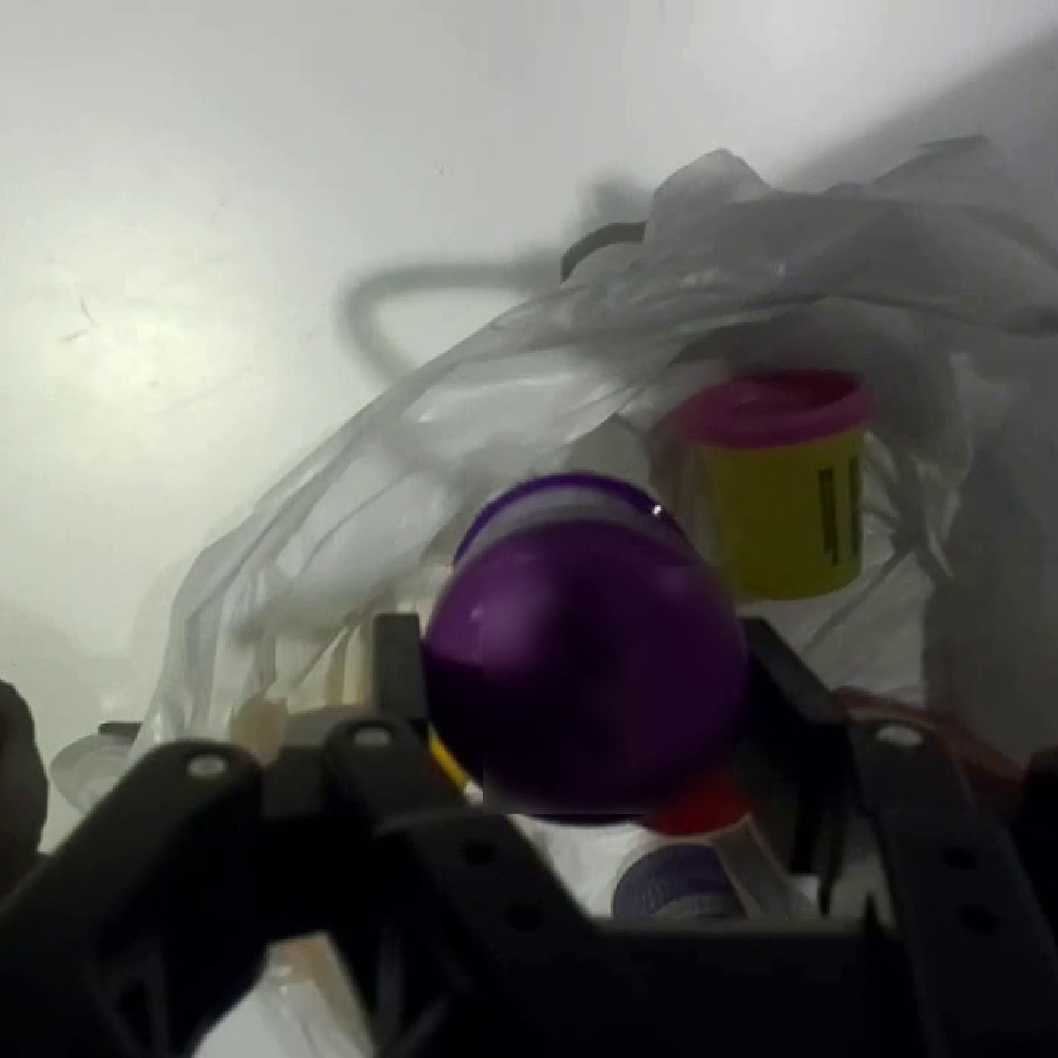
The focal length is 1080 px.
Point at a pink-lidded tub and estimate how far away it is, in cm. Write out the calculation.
Pixel: (785, 513)
Edge pixels: (772, 372), (772, 600)
Size in the image = 600 - 372 = 228 px
Actual size ≈ 6.5 cm
Distance from the camera = focal length * actual size / size in the image = 1080 * 6.5 / 228 = 30.8 cm
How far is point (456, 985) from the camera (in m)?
0.084
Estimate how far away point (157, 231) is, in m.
0.325
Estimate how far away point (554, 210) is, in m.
0.322
